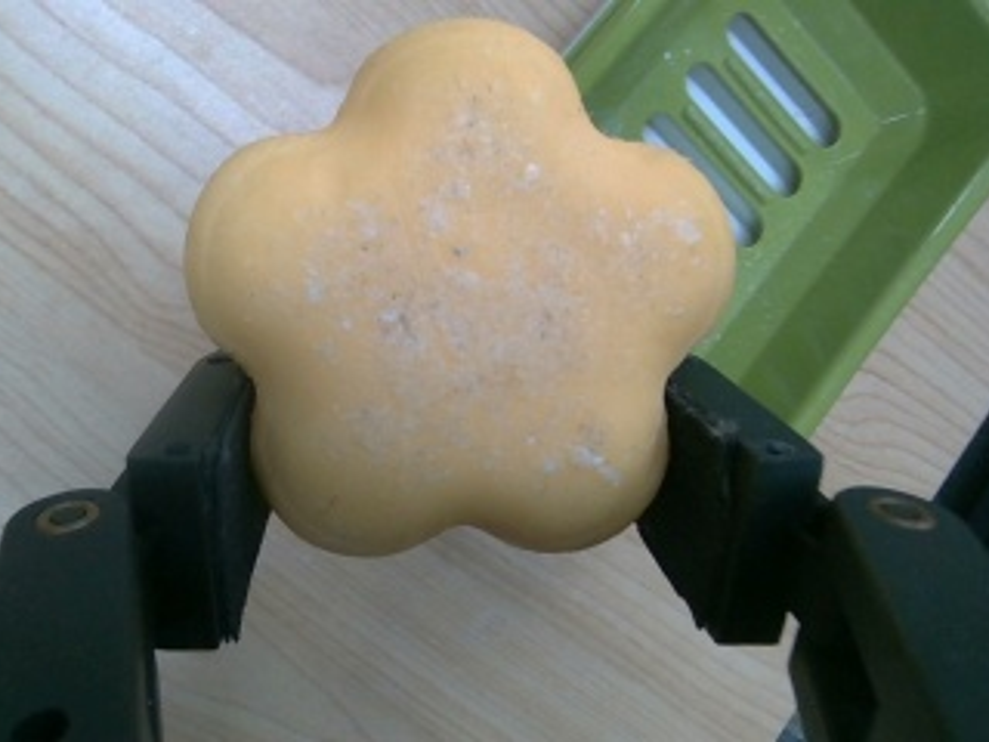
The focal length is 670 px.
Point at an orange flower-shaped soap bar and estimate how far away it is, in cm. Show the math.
Position in the image: (462, 285)
Opposite edges: (256, 469), (680, 158)
Size in pixels = √((680 − 256)² + (469 − 158)²) = 526 px
Real size ≈ 5.9 cm
Depth = focal length × real size / size in pixels = 670 × 5.9 / 526 = 7.5 cm
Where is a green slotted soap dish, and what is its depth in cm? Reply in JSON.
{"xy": [907, 140], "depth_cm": 17.4}
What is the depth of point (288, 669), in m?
0.158
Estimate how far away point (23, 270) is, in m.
0.145
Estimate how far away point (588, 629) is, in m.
0.174
